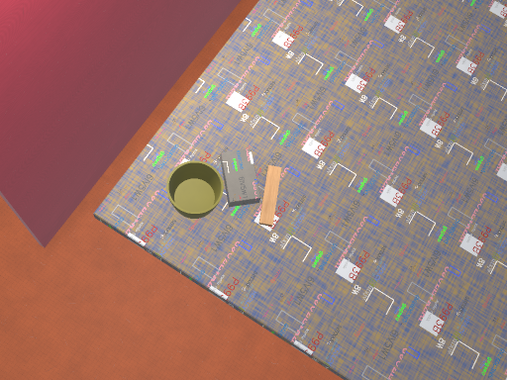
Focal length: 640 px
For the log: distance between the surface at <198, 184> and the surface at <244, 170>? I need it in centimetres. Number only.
9
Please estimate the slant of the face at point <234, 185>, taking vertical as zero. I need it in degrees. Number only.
90
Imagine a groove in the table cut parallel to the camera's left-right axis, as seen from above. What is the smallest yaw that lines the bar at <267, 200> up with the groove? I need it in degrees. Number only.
81
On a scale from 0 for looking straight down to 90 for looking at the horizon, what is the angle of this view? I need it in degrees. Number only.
21
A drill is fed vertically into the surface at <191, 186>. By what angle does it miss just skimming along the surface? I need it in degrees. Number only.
90
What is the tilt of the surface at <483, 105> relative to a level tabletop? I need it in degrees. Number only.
0
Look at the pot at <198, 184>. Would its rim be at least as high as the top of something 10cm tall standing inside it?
No
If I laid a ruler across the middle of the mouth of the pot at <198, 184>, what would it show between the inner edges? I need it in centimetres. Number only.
9
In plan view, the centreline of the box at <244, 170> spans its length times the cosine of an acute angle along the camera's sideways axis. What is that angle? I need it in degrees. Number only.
79
